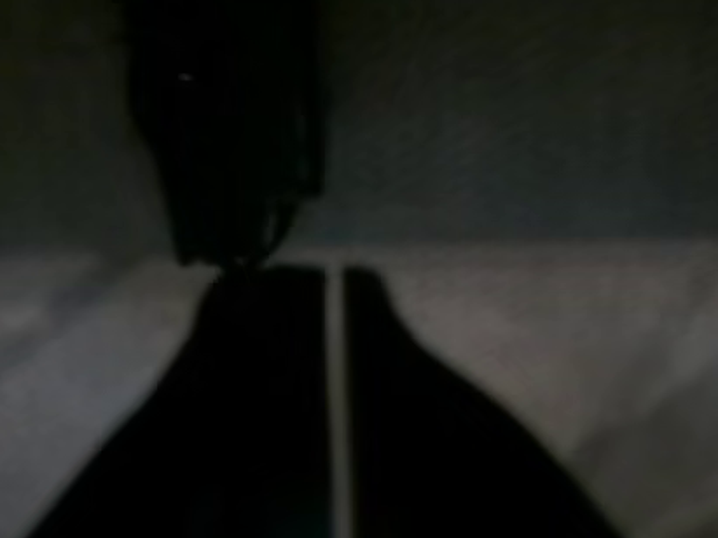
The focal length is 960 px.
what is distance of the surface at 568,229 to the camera Around 683 millimeters
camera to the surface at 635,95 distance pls Around 618 millimeters
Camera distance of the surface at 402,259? Around 704 millimeters
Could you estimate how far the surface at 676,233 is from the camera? Around 684 millimeters
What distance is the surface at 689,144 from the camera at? Around 639 millimeters
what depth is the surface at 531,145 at Around 643 millimeters
